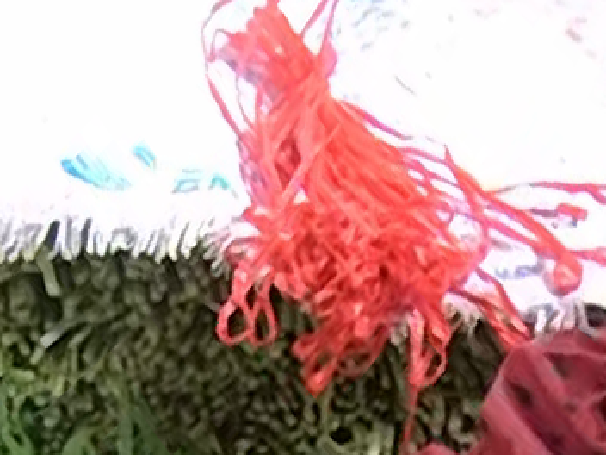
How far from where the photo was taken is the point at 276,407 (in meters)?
0.656

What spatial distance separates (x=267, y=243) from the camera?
553mm

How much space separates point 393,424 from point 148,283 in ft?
0.571

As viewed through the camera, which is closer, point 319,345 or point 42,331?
point 319,345

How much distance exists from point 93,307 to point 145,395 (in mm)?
64

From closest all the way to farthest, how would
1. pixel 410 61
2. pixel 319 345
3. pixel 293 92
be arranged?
pixel 319 345, pixel 293 92, pixel 410 61

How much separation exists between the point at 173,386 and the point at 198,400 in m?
0.018

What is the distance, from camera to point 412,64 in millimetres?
877

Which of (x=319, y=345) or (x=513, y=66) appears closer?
(x=319, y=345)

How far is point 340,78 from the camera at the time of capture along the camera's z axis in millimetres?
881

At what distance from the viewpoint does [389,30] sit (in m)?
0.924

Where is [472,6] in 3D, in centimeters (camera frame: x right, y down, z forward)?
(14.5, -19.0, 94.2)

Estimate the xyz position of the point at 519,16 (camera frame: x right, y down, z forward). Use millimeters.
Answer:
(183, -179, 934)

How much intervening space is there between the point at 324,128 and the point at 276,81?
166 millimetres

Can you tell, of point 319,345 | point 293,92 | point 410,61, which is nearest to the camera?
point 319,345

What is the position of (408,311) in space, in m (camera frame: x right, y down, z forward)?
(0.054, 0.043, 0.566)

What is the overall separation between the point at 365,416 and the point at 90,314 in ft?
0.584

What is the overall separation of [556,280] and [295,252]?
0.461 feet

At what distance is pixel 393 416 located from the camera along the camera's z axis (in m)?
0.668

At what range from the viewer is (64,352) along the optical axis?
2.126 feet

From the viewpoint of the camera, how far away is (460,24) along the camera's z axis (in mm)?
925

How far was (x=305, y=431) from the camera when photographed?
26.07 inches

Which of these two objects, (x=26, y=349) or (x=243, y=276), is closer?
(x=243, y=276)
